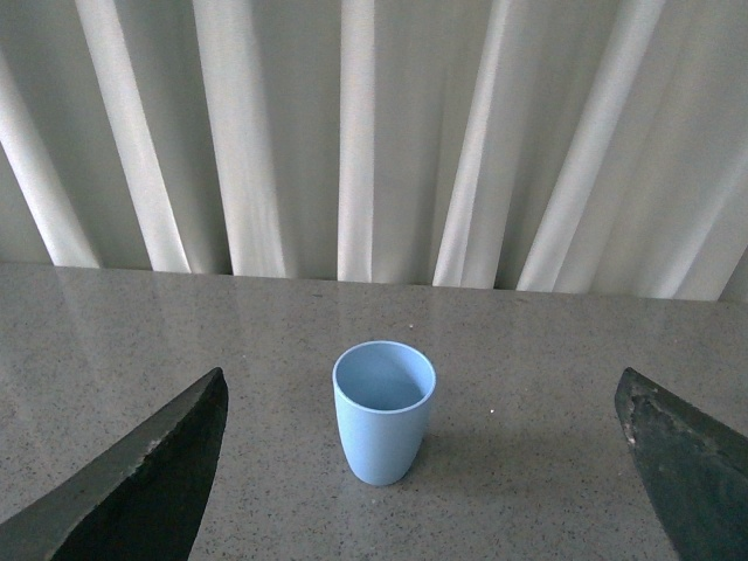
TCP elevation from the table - 27.8 centimeters
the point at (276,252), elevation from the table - 4.7 centimeters
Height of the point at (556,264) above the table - 5.0 centimeters
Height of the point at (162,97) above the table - 24.7 centimeters
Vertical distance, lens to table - 34.9 centimeters
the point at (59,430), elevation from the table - 0.0 centimeters
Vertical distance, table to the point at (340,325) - 0.0 centimeters
